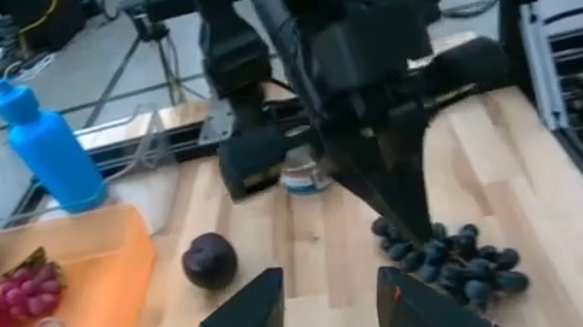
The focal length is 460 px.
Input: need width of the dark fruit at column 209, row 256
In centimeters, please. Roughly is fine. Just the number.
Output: 6
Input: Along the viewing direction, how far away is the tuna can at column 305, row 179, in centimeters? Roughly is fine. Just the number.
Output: 55
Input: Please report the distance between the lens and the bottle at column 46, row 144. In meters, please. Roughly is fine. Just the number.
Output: 0.58
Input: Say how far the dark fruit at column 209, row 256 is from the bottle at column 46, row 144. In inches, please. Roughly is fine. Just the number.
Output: 11
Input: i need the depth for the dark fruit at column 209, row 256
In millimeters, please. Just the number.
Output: 468
